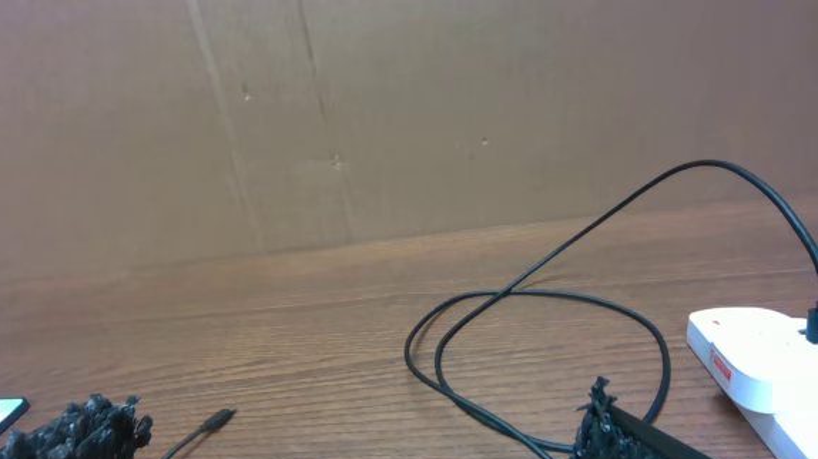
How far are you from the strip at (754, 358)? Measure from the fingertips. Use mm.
279 mm
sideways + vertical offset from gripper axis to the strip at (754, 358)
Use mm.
223 mm right / 90 mm down
